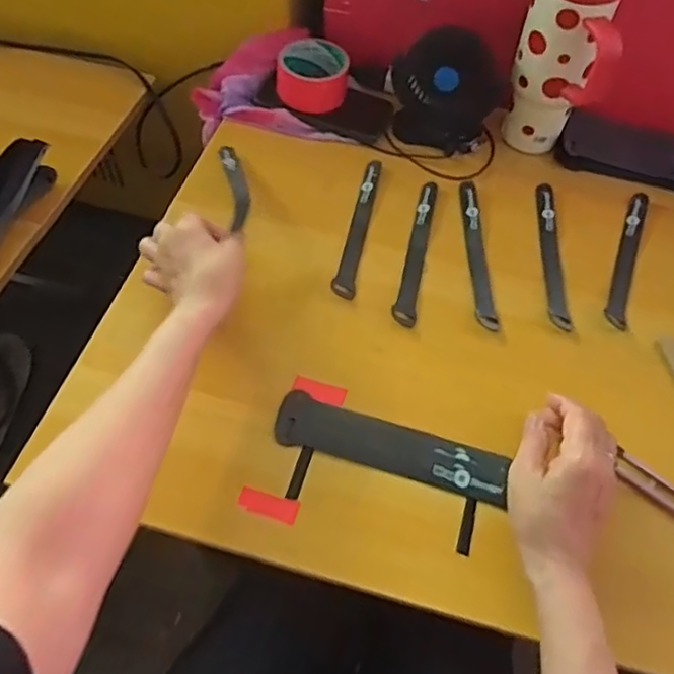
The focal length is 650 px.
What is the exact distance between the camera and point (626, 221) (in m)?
0.710

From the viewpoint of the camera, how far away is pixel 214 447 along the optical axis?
558 millimetres

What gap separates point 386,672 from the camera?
1.702 feet

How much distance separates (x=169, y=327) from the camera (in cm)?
51.1

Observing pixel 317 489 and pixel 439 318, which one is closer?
pixel 317 489

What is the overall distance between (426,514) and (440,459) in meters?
0.044

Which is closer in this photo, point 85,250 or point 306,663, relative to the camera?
point 306,663

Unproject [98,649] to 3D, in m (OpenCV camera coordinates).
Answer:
(-0.318, 0.406, 0.961)

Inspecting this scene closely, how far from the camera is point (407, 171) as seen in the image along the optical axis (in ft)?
2.417

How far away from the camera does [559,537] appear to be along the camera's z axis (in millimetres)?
481

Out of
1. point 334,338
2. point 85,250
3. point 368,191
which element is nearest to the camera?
point 334,338

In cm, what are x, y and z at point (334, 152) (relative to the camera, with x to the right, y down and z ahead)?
(-0.2, -22.6, 75.3)

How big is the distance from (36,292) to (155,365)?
847mm

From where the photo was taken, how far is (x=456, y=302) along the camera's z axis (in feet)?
2.114

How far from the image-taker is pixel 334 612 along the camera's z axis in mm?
540

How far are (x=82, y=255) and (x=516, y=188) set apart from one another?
862mm

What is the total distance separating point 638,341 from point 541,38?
32.9 centimetres

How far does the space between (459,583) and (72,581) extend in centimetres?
27.6

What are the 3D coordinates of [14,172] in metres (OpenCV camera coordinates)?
(-0.361, -0.188, 0.715)

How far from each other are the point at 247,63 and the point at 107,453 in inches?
20.93

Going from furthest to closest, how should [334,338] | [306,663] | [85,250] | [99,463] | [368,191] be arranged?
1. [85,250]
2. [368,191]
3. [334,338]
4. [306,663]
5. [99,463]

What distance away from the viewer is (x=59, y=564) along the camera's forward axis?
39.9 cm

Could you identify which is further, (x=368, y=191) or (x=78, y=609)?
(x=368, y=191)
